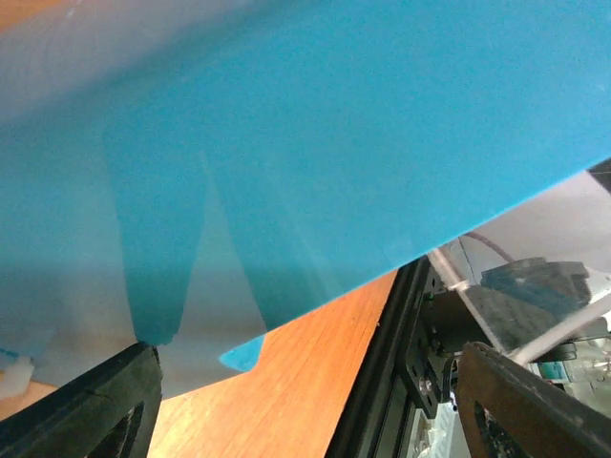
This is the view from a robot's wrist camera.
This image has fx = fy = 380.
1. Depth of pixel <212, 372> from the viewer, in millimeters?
about 109 mm
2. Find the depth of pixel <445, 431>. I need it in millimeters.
about 364 mm
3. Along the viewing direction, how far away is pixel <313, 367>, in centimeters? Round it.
about 24 cm
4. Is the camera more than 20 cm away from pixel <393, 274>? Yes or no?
yes
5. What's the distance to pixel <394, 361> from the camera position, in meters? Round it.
about 0.33 m
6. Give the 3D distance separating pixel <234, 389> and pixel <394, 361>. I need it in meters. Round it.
about 0.19 m
